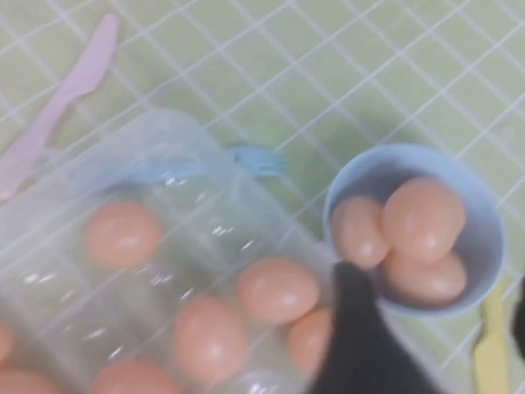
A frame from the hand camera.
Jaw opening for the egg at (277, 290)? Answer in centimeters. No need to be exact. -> Approx. 4 centimeters.
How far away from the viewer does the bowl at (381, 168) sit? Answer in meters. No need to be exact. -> Approx. 0.35 meters.
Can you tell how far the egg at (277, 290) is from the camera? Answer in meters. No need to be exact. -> Approx. 0.31 meters.
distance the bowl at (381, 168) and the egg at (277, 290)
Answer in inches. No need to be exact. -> Approx. 5 inches.
